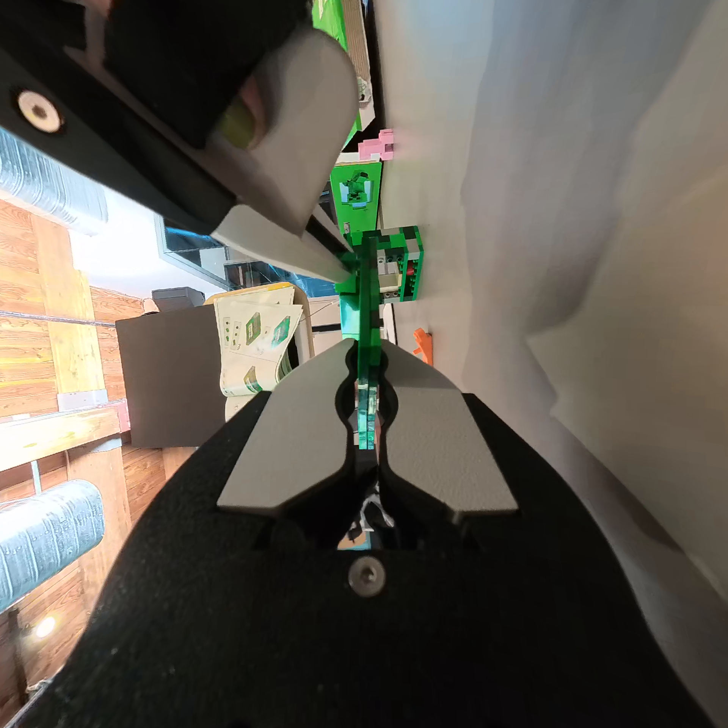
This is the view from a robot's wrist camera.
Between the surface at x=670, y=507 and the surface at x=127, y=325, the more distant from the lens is the surface at x=127, y=325.
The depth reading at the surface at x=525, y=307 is 112 millimetres.
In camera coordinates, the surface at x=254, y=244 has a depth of 97 millimetres.
